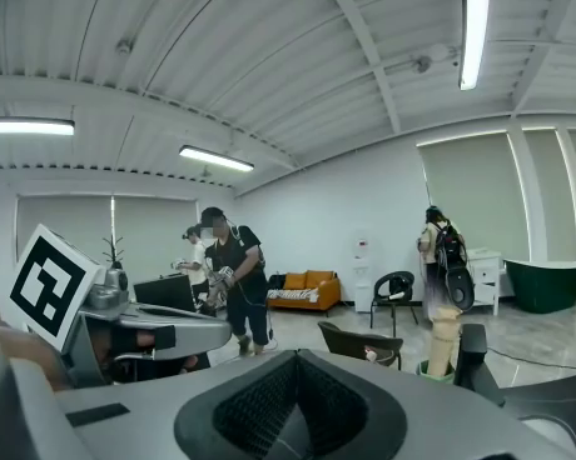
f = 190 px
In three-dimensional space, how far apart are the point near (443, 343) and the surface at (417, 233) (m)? Approximately 2.77 meters.
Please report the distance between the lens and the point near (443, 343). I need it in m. Approximately 0.21 meters.
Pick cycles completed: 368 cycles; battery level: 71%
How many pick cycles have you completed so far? 368 cycles
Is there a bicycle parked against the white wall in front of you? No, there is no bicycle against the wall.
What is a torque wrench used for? A torque wrench is used to tighten a bolt or nut to a specific torque.
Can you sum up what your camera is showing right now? A wide-angle view of a bright room with a few people wearing gear, an orange sofa, dark chairs, a green bathtub and a black-and-white square marker close to the camera on the left.
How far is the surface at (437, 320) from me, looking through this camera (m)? Approximately 0.23 meters.
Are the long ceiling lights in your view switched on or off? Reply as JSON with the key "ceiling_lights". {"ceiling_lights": "on"}
